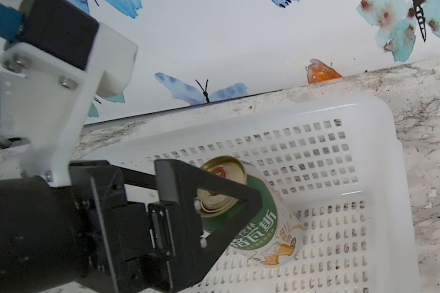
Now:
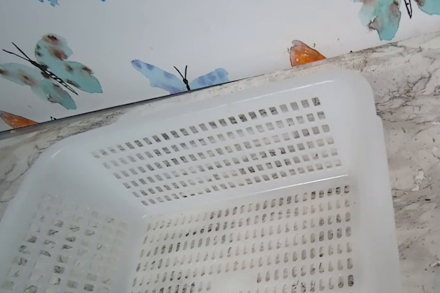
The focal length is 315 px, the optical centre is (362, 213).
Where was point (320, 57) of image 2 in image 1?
[337, 75]
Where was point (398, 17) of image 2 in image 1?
[412, 40]
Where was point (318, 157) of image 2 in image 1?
[335, 173]
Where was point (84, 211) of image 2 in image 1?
hidden
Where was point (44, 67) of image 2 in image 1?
hidden
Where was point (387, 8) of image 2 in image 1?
[402, 32]
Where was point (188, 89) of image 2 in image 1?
[208, 101]
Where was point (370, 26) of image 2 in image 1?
[385, 48]
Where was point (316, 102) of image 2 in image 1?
[338, 123]
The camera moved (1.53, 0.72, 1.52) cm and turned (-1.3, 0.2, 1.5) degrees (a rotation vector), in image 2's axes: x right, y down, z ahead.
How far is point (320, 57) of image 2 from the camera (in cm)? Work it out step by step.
In image 1: (337, 75)
Lens distortion: small, but non-square pixels can throw off triangulation
Estimated depth ≈ 44.9 cm
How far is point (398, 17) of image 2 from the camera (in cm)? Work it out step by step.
In image 1: (412, 40)
Lens distortion: small, but non-square pixels can throw off triangulation
Estimated depth ≈ 40.9 cm
